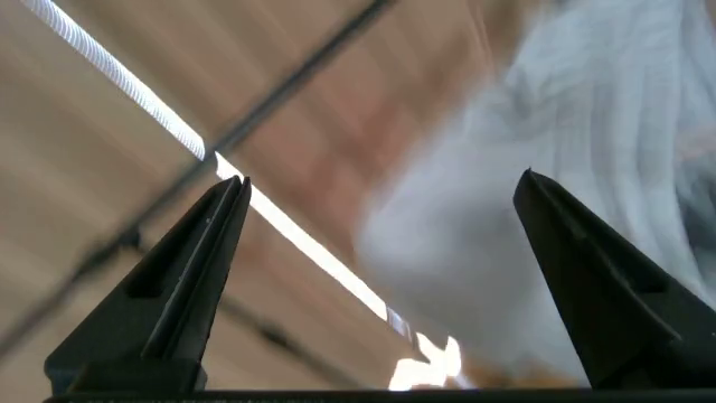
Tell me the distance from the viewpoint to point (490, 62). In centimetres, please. Roughly 84.9 centimetres.
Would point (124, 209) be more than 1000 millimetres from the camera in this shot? no
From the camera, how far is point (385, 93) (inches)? I'd estimate 30.9 inches.
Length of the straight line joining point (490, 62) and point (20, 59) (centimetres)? That's roughly 88.7 centimetres.
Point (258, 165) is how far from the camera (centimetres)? 75.8 centimetres or so.
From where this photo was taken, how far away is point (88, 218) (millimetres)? Around 670 millimetres.
